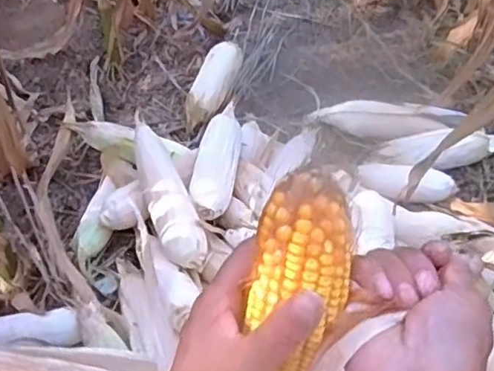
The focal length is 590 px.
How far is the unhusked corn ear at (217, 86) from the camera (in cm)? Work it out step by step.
Edges: (232, 42), (189, 131)
Actual size ≈ 19.8 cm
Size in pixels = sqrt((232 - 189)^2 + (131 - 42)^2) = 99 px
Distance from the camera = focal length * actual size / size in pixels = 590 * 19.8 / 99 = 118.0 cm
